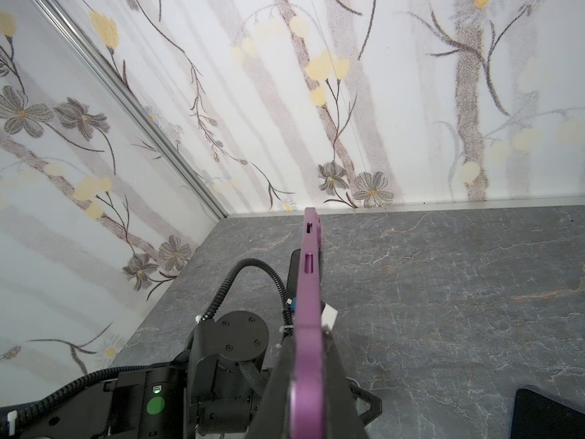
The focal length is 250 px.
If you stretched a string from the surface at [35, 65] straight to the surface at [293, 214], how long would it be? Roughly is fine.
The actual distance between the surface at [35, 65] and the surface at [293, 214] is close to 694 mm.
Is the surface at [208, 388] nearer the camera than the surface at [362, 153], or is it the reverse?
Of the surface at [208, 388] and the surface at [362, 153], the lower depth value goes to the surface at [208, 388].
Please estimate how far the surface at [582, 397] lies from the surface at [487, 371]. Roughly is fine.
Taking depth into account, the surface at [582, 397] and the surface at [487, 371] are 83 mm apart.
In this picture, how far from the camera is the surface at [582, 397]? Roughly is fine.
In this image, the depth of the surface at [582, 397] is roughly 254 mm.
what is distance of the surface at [293, 214] to the camera
Roughly is fine.
The camera sees the surface at [293, 214] at a depth of 763 mm.
